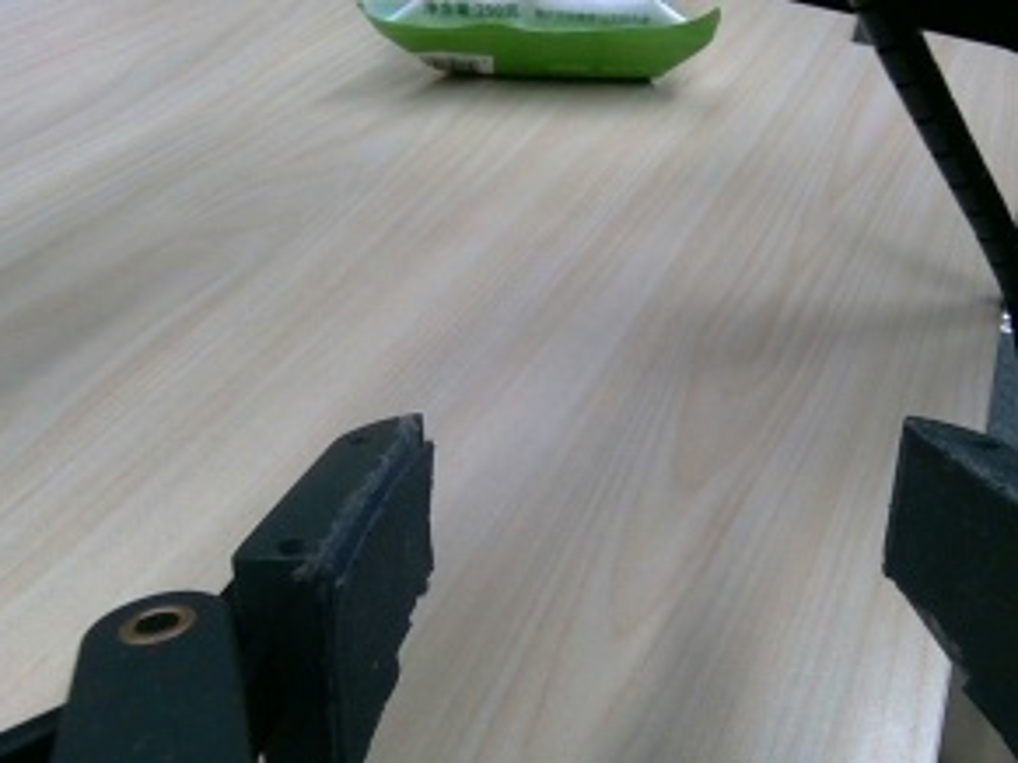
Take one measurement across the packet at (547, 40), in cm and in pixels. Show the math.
Real size ≈ 13.3 cm
Endpoints: (393, 40), (708, 40)
Size in pixels = 708 - 393 = 315 px
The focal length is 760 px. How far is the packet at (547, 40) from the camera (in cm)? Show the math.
Distance from the camera = focal length * real size / size in pixels = 760 * 13.3 / 315 = 32.1 cm
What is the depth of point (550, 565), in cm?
17.6
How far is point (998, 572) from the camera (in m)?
0.08
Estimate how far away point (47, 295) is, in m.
0.23
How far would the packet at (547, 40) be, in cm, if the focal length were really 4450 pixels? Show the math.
Distance from the camera = focal length * real size / size in pixels = 4450 * 13.3 / 315 = 187.9 cm
